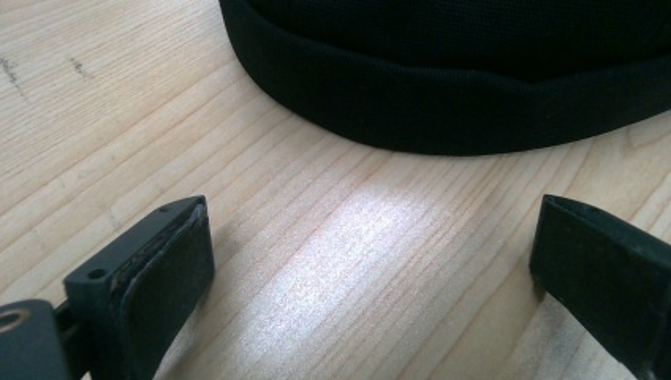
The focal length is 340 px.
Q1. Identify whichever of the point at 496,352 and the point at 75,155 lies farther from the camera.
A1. The point at 75,155

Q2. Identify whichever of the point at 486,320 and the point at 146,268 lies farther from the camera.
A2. The point at 486,320

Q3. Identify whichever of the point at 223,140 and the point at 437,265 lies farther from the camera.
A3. The point at 223,140

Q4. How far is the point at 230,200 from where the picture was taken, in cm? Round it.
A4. 11 centimeters

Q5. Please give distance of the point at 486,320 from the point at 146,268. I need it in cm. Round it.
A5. 8 centimeters

